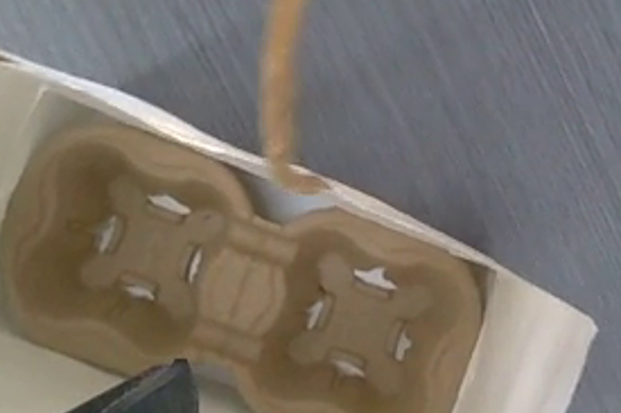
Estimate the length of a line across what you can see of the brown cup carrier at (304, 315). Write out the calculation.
True size ≈ 21.9 cm
Edges: (10, 208), (464, 374)
Apparent size = √((464 − 10)² + (374 − 208)²) = 483 px
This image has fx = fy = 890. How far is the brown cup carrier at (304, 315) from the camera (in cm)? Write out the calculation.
Depth = focal length × true size ÷ apparent size = 890 × 21.9 ÷ 483 = 40.4 cm
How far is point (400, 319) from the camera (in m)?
0.44
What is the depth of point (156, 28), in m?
0.43
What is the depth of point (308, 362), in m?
0.43
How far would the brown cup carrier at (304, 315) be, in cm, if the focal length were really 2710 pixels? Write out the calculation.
Depth = focal length × true size ÷ apparent size = 2710 × 21.9 ÷ 483 = 122.9 cm
